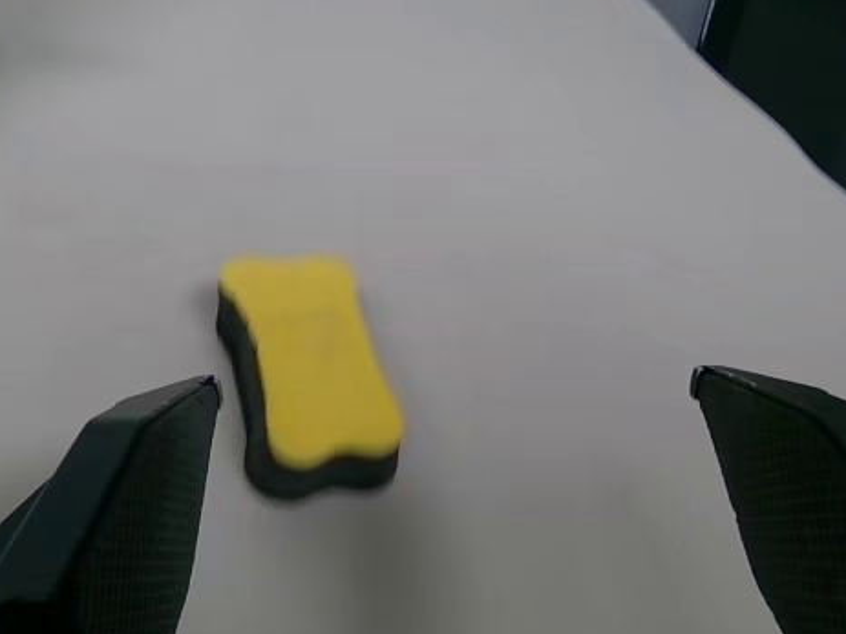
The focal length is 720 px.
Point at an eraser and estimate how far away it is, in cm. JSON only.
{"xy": [309, 368], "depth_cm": 17.3}
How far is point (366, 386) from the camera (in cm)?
17.4
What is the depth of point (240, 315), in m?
0.182
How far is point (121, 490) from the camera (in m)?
0.068
